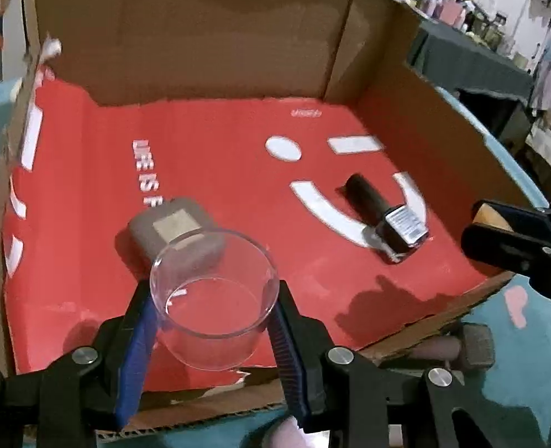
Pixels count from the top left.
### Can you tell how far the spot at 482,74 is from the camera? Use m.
1.191 meters

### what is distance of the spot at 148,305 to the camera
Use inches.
3.8 inches

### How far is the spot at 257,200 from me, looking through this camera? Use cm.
24.1 centimeters

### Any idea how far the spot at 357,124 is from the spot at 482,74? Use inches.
50.8 inches

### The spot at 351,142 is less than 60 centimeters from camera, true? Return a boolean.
True

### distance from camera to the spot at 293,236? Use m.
0.228 meters

